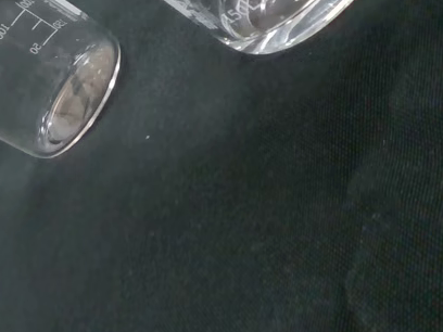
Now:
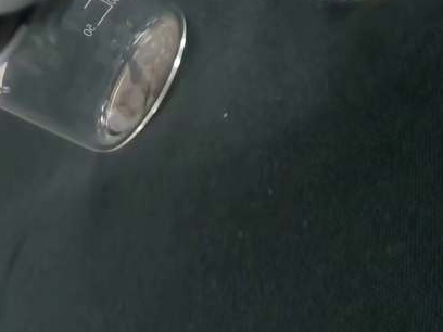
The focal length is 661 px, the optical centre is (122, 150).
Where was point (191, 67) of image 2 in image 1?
[123, 90]
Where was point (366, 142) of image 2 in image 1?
[245, 168]
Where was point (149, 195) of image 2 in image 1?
[81, 198]
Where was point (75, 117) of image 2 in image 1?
[19, 127]
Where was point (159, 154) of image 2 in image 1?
[91, 164]
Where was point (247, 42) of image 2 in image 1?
[167, 77]
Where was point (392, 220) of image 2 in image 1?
[257, 227]
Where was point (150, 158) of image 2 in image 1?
[83, 167]
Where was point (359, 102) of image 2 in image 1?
[244, 137]
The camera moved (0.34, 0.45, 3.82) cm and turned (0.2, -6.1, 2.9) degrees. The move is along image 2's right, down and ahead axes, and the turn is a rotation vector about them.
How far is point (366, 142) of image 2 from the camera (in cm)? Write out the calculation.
Match in image 1: (245, 168)
Lens distortion: small
With the camera's turn undone = (245, 168) rotated by (-0.2, 6.1, -2.9) degrees = (320, 163)
Shift in x = 320 - 366 = -46 px
Pixels from centre = 320 - 122 = 198 px
Depth = (focal length × move right - pixels from centre × move ahead) / shift = (661 × 0.34 - 198 × 3.82) / (-46) = (224.74 - 756.36) / (-46) = -531.62 / (-46) = 11.6 cm
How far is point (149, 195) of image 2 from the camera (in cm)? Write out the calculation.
Match in image 1: (81, 198)
Lens distortion: small
With the camera's turn undone = (81, 198) rotated by (-0.2, 6.1, -2.9) degrees = (154, 201)
Shift in y = 201 - 195 = 6 px, too small to triangulate
Depth ≈ 19.9 cm
